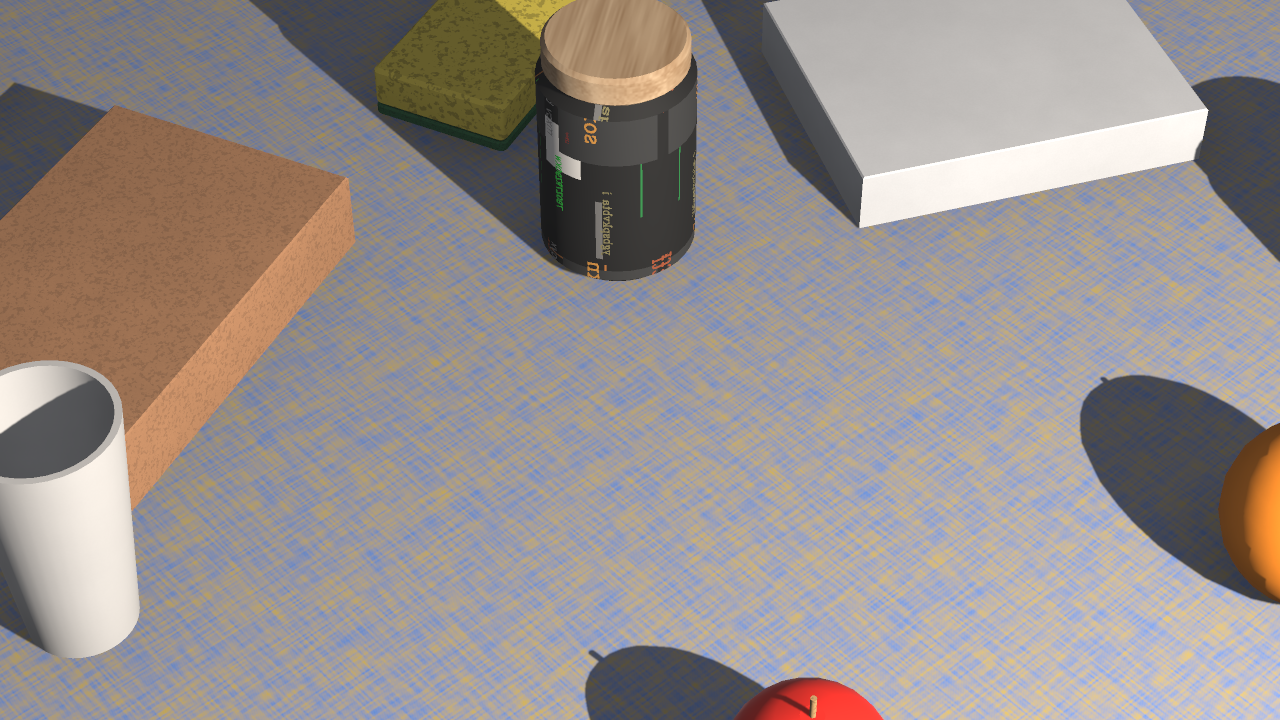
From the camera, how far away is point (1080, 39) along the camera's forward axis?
1234 millimetres

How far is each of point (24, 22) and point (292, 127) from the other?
17.5cm

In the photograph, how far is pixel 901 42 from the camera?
1233mm

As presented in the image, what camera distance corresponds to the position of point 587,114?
1.08 m

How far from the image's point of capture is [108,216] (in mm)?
1125

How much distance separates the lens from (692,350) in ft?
3.68

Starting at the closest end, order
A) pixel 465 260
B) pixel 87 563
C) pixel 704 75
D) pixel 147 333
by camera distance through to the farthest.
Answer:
pixel 87 563 < pixel 147 333 < pixel 465 260 < pixel 704 75

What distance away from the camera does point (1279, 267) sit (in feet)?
3.80

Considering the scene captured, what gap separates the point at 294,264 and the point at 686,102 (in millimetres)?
193

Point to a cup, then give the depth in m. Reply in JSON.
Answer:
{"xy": [68, 510], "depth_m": 0.925}

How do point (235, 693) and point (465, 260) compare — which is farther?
point (465, 260)

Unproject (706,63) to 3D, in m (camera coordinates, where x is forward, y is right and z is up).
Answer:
(1.273, 0.034, 0.153)

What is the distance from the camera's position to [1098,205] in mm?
1192

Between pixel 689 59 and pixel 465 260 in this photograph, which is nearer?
pixel 689 59

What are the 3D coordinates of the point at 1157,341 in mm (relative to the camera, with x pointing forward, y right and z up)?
(1124, 236, 8)

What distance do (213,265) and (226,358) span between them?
45 mm

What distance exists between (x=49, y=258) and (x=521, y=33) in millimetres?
275

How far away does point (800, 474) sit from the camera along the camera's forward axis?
1.06 metres
